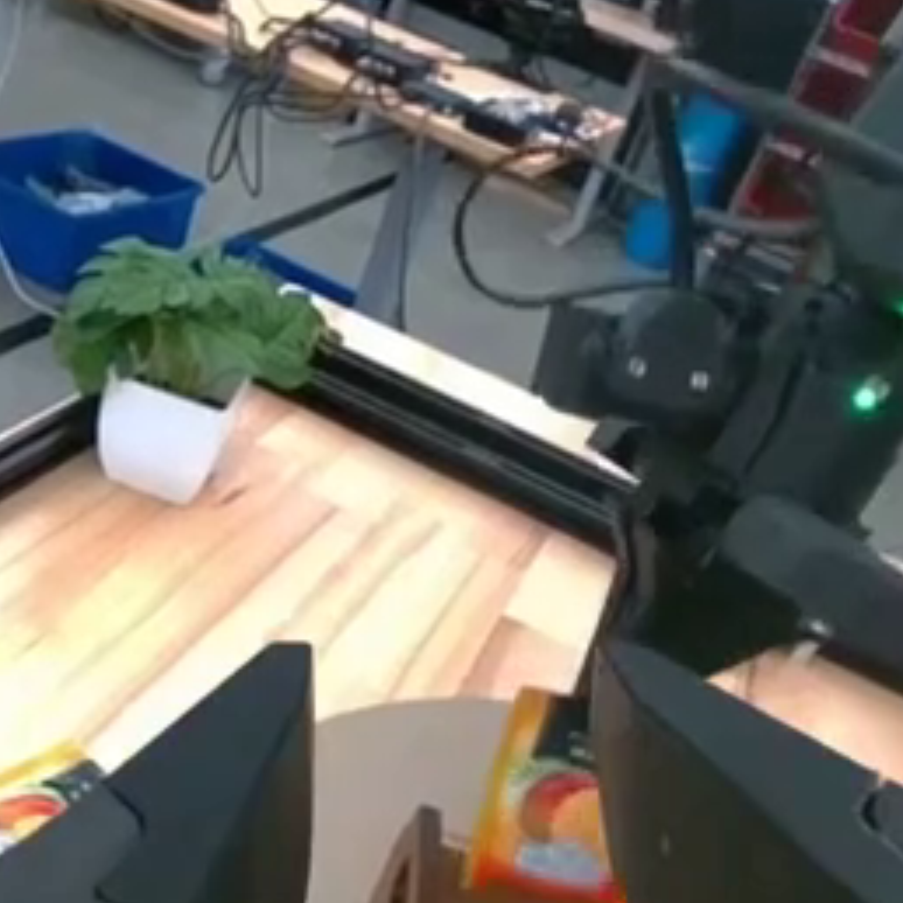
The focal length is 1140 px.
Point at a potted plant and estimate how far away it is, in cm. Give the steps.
Position in the image: (180, 330)
Opposite edges: (99, 423), (250, 267)
Size in the image = sqrt((250 - 99)**2 + (423 - 267)**2) = 217 px
Actual size ~ 11.3 cm
Distance = focal length * actual size / size in the image = 1140 * 11.3 / 217 = 59.4 cm
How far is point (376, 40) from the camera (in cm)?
218.4
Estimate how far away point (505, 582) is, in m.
0.66
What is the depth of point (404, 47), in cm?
219.1
